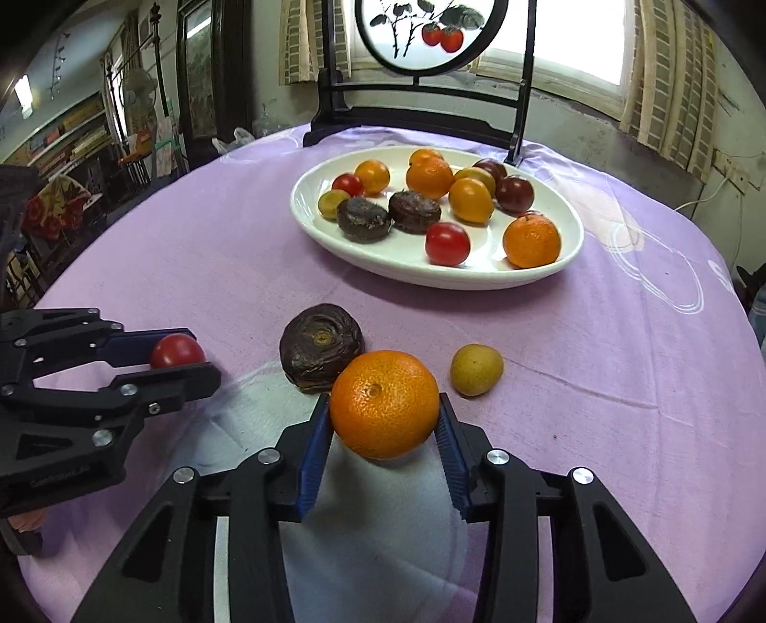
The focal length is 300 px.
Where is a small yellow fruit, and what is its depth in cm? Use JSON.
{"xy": [477, 364], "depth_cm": 13.3}
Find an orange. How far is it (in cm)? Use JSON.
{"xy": [384, 398], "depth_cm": 10.0}
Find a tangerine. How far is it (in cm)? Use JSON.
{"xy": [432, 178], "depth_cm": 24.0}
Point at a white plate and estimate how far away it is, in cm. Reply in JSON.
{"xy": [485, 275], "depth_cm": 14.8}
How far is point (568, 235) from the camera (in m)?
0.202
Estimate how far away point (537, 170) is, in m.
0.353
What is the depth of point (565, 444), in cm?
12.3
